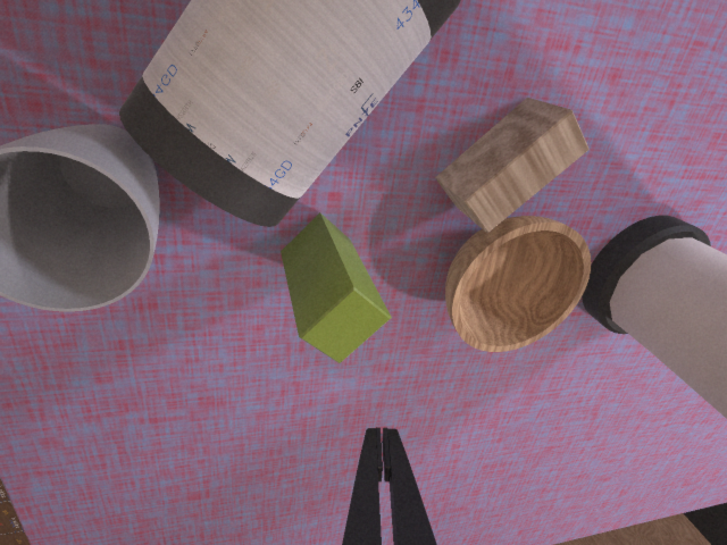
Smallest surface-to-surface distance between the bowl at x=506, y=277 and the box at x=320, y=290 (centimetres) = 5.2
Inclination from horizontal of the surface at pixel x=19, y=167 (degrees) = 82
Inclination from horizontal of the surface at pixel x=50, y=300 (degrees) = 88
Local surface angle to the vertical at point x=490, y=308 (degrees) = 39
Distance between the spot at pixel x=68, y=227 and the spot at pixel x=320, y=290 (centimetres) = 10.5
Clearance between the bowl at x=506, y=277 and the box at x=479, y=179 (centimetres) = 0.5
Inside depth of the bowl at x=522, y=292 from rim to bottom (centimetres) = 3.3
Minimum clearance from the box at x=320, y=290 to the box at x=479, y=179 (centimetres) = 5.8
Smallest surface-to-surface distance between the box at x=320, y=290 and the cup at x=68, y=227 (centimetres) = 6.0
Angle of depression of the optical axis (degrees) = 56
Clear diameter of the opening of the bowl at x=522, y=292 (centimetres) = 7.7
